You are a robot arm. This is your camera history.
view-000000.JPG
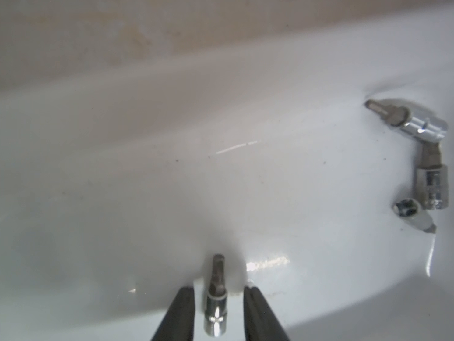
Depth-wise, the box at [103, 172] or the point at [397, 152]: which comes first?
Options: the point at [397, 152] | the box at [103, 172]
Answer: the box at [103, 172]
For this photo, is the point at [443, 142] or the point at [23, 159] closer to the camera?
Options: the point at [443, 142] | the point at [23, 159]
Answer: the point at [23, 159]
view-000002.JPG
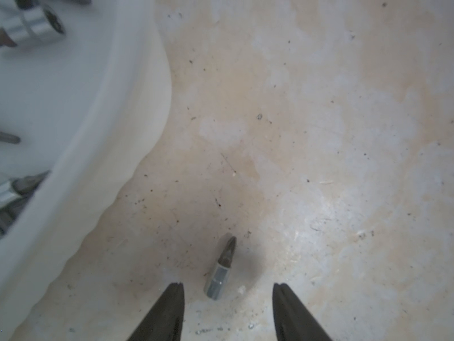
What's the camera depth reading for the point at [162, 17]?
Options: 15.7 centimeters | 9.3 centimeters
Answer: 9.3 centimeters
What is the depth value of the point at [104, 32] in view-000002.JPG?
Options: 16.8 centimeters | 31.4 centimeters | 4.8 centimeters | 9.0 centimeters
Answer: 9.0 centimeters
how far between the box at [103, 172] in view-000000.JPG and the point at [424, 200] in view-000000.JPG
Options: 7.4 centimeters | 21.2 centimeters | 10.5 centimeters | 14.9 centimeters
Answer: 14.9 centimeters
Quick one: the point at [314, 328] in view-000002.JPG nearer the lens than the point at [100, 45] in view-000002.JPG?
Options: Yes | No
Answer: Yes
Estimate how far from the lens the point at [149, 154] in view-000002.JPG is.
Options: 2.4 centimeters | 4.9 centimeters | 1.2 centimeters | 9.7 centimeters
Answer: 9.7 centimeters
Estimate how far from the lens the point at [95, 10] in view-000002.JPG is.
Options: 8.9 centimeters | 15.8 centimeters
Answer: 8.9 centimeters
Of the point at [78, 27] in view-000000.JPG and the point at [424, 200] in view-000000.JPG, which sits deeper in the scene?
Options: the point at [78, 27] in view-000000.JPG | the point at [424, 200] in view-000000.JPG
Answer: the point at [424, 200] in view-000000.JPG
